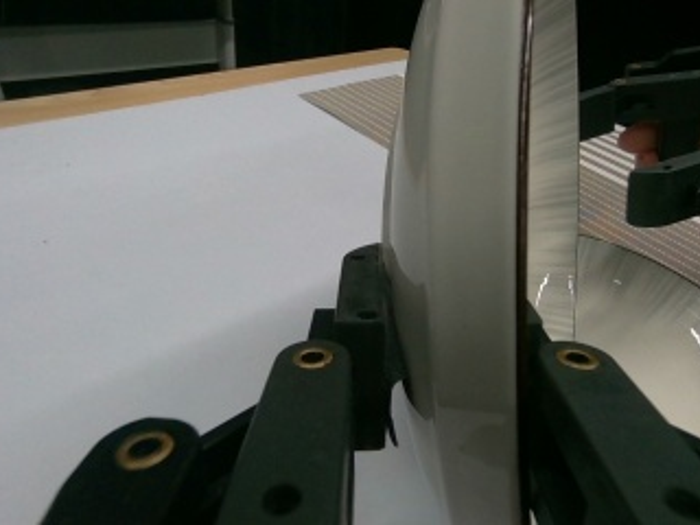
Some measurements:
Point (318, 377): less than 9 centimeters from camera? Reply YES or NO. YES
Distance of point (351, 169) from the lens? 39.1 centimeters
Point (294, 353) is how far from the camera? 7.4 centimeters
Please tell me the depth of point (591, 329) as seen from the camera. 27.0 centimeters
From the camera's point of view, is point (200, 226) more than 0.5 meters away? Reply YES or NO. NO
